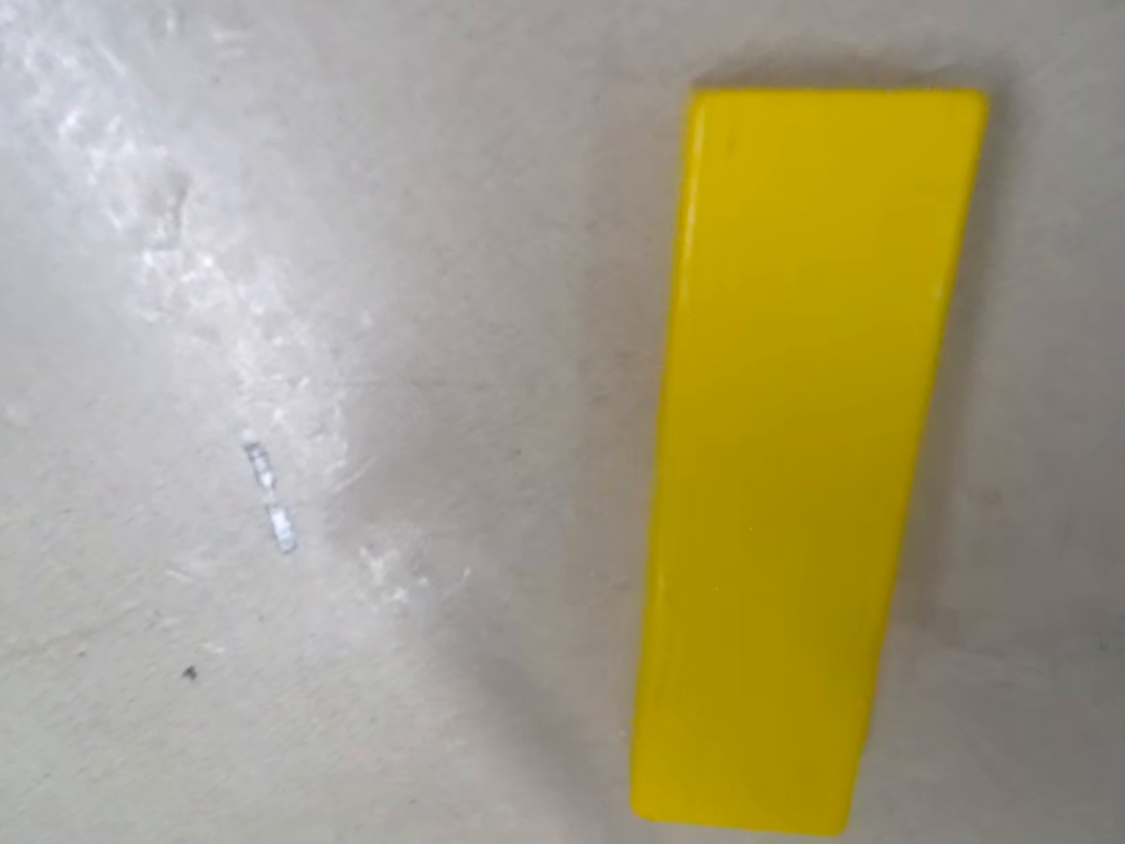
- the gripped yellow bar at (828,178) aperture needed: 1.2 in
- the gripped yellow bar at (828,178) depth: 3.8 in
- the gripped yellow bar at (828,178) major axis length: 3.5 in
